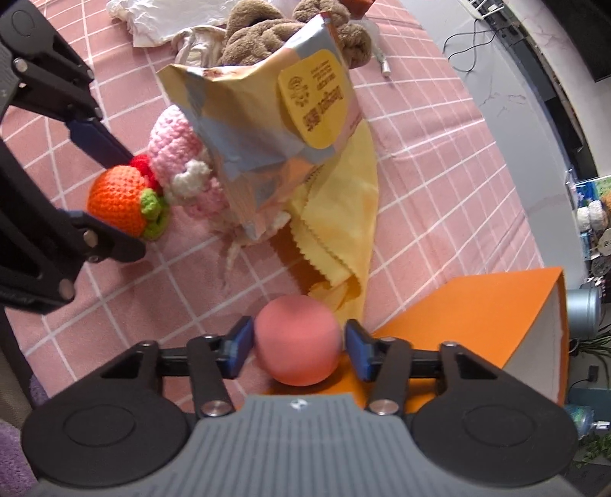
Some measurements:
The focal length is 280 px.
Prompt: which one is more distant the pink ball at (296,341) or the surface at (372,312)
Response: the surface at (372,312)

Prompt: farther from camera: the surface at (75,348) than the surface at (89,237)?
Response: yes

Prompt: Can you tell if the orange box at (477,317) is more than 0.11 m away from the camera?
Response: yes

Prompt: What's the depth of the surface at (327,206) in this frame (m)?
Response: approx. 0.192 m

